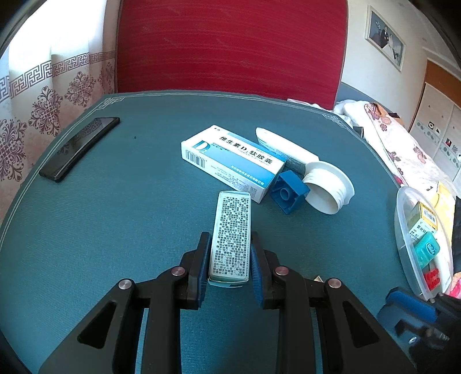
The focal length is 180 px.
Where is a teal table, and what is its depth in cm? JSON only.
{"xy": [115, 216], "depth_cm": 14.6}
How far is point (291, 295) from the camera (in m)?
0.06
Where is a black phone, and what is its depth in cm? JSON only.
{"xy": [79, 148], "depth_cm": 19.7}
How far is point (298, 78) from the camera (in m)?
1.04
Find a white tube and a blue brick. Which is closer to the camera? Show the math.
White tube: at (285, 150), depth ≈ 18.5 cm
Blue brick: at (288, 192), depth ≈ 16.3 cm
Comparison: 16.3 < 18.5
Answer: blue brick
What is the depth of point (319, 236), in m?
0.16
